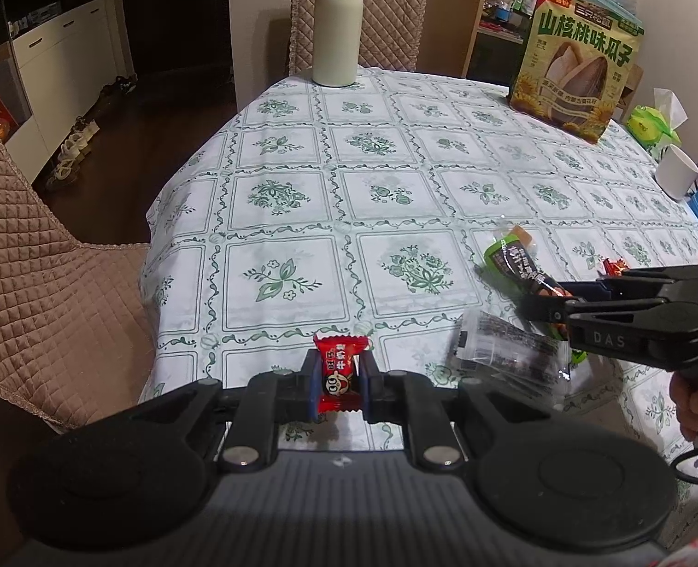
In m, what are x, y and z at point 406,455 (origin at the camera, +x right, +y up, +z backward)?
(0.012, -0.034, -0.062)

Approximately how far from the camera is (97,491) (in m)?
0.041

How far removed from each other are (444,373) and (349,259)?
10.8cm

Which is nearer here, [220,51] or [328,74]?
[328,74]

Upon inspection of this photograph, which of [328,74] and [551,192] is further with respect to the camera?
[328,74]

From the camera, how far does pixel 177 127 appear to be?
1.656 metres

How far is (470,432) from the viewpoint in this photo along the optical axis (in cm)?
7.9

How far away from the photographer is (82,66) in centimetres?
142.2

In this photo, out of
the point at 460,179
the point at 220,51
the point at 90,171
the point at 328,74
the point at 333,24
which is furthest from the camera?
the point at 220,51

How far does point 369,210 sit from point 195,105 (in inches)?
82.69

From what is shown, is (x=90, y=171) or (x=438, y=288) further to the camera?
(x=90, y=171)

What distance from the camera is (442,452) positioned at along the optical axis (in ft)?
0.202

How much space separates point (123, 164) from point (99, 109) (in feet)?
2.817

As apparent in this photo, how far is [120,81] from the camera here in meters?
1.913

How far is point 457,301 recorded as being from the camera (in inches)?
9.60

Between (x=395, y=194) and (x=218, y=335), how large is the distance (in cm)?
19.8

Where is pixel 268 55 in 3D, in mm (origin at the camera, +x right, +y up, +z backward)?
(-309, 884, -1100)

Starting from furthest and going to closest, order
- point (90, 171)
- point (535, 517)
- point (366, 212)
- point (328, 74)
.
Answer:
point (90, 171) > point (328, 74) > point (366, 212) > point (535, 517)

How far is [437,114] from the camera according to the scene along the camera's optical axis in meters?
0.415

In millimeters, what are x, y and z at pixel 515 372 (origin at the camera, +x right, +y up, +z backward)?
(106, -57, -195)

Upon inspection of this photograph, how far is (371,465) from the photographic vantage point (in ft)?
0.194

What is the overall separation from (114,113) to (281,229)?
2481 millimetres

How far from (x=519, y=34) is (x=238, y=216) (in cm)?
117.0
